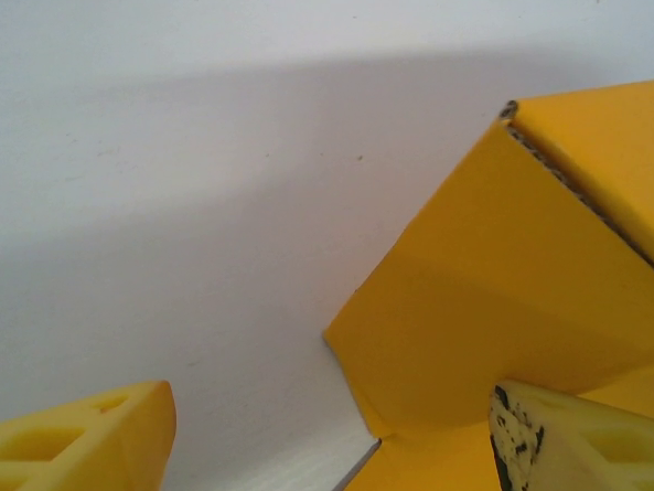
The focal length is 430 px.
How far away from the viewer does the paper box located at (507, 308) sit? Report lengths in centimetres. Number only. 8.4
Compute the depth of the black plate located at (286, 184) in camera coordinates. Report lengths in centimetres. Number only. Not in view.
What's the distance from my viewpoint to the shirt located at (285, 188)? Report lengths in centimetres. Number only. Can't see any shirt.
Would you say the spot at pixel (324, 6) sits under 30 cm away from the camera? (Y/N) Y.
the depth at the spot at pixel (373, 388)? Report lengths in centimetres. Number only. 13.6
Point to the pale tabletop. (143, 142)
